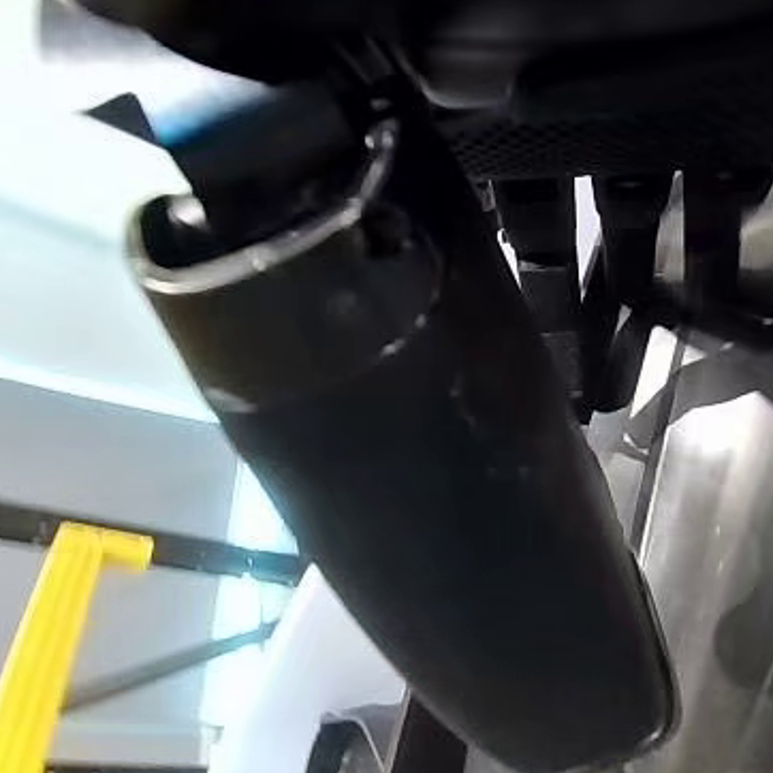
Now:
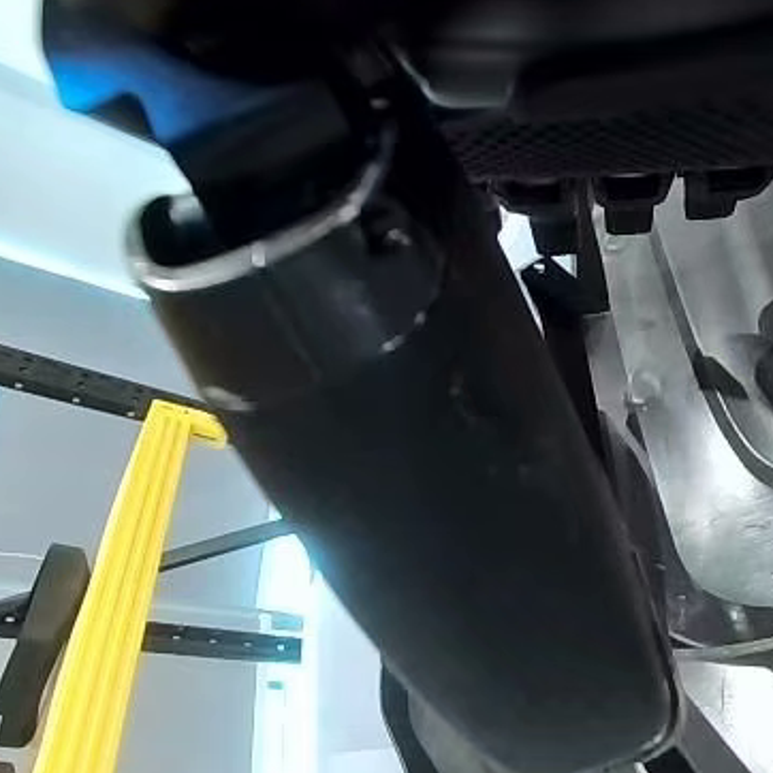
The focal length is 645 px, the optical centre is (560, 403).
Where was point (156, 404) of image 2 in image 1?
[66, 527]
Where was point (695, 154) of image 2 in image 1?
on the gripper
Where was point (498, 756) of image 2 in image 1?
on the gripper
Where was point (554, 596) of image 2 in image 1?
on the gripper
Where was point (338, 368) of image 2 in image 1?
on the gripper
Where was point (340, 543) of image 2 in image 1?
on the gripper
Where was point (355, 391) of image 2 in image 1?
on the gripper
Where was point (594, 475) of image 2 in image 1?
on the gripper
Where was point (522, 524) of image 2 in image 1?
on the gripper
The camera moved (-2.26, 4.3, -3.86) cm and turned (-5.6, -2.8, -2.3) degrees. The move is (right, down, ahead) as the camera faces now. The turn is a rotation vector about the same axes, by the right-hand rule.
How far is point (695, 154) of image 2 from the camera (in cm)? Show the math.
Match in image 1: it moves with the camera, so can't triangulate
Depth by eye ≈ 6.7 cm
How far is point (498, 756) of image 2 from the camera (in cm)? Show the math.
Match in image 1: it moves with the camera, so can't triangulate
Depth by eye ≈ 8.1 cm
